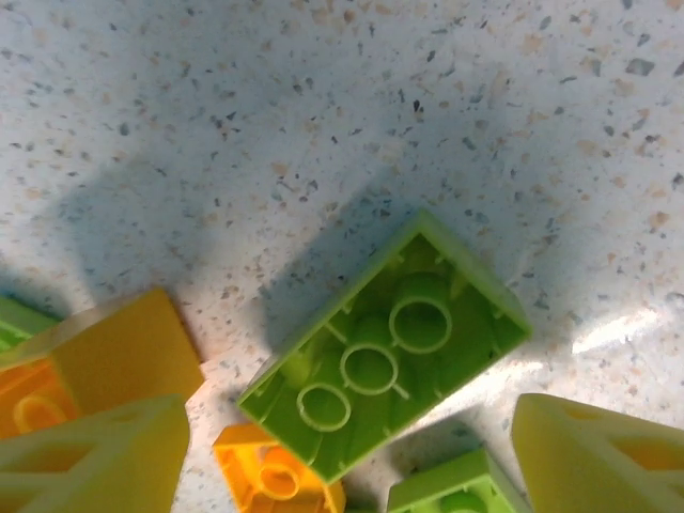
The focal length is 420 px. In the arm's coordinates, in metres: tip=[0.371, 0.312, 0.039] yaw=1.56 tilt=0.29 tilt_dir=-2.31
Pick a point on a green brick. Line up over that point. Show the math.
Green brick: at (425, 317)
Going straight down, the gripper lands at: (352, 408)
Gap right in the image ≈ 0.016 m
Gap up in the image ≈ 0.022 m
Image right, in the arm's axes = (cos(yaw), sin(yaw)) = (cos(1.56), sin(1.56)) = (0.011, 1.000)
Image up, in the arm's axes = (-sin(yaw), cos(yaw)) = (-1.000, 0.011)
Move = gap right × image right + gap up × image up = 0.016 × (0.011, 1.000) + 0.022 × (-1.000, 0.011) = (-0.022, 0.016) m
New position = tip + move = (0.371, 0.312) + (-0.022, 0.016) = (0.349, 0.328) m
Length of the move = √((-0.022)² + 0.016²) = 0.027 m
Lined up before moving (within 0.02 m)? 0.027 ≥ 0.02, so no
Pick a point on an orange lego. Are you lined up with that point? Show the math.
Orange lego: at (269, 481)
Going straight down, the gripper lands at: (352, 408)
Gap right in the image ≈ -0.029 m
Gap up in the image ≈ -0.038 m
Image right, in the arm's axes = (cos(yaw), sin(yaw)) = (cos(1.56), sin(1.56)) = (0.011, 1.000)
Image up, in the arm's axes = (-sin(yaw), cos(yaw)) = (-1.000, 0.011)
Move = gap right × image right + gap up × image up = -0.029 × (0.011, 1.000) + (-0.038) × (-1.000, 0.011) = (0.038, -0.029) m
New position = tip + move = (0.371, 0.312) + (0.038, -0.029) = (0.409, 0.283) m
Length of the move = √(0.038² + (-0.029)²) = 0.048 m
Lined up (within 0.02 m)? 0.048 ≥ 0.02, so no
